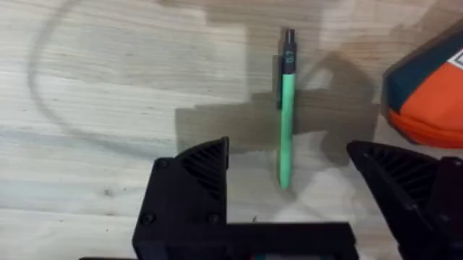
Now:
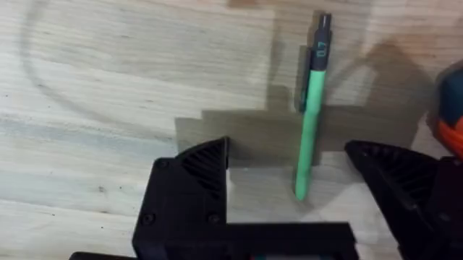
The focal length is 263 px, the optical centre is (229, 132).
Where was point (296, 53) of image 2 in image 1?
[271, 61]
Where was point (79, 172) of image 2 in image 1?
[87, 177]
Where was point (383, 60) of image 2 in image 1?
[339, 63]
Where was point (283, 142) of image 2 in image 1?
[265, 137]
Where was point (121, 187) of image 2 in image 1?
[125, 189]
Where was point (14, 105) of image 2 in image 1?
[31, 118]
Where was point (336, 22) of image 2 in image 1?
[299, 36]
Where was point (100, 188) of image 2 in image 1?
[106, 191]
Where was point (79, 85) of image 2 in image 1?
[90, 97]
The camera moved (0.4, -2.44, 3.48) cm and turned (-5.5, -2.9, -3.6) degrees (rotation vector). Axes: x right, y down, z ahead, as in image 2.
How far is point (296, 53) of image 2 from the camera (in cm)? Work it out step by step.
Match in image 1: (271, 61)
Lens distortion: small
Corrected for the turn = (271, 61) rotated by (5.5, 2.9, 3.6) degrees = (292, 36)
Shift in y = 36 - 53 = -17 px
Pixels from centre = 36 - 132 = -96 px
Depth = (focal length * move down - pixels from centre * move ahead) / shift = (263 * (-2.44) - (-96) * 3.48) / (-17) = (-641.72 - (-334.08)) / (-17) = -307.64 / (-17) = 18.1 cm
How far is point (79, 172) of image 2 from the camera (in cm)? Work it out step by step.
Match in image 1: (87, 177)
Lens distortion: small
Corrected for the turn = (87, 177) rotated by (5.5, 2.9, 3.6) degrees = (103, 142)
Shift in y = 142 - 172 = -30 px
Pixels from centre = 142 - 132 = 10 px
Depth = (focal length * move down - pixels from centre * move ahead) / shift = (263 * (-2.44) - 10 * 3.48) / (-30) = (-641.72 - 34.8) / (-30) = -676.52 / (-30) = 22.6 cm
